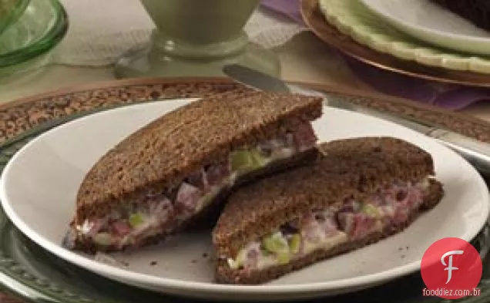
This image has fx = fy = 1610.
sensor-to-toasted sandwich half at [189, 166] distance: 720 mm
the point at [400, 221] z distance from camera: 747 mm
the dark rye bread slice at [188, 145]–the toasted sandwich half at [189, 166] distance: 17 mm
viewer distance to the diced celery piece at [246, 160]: 742 mm
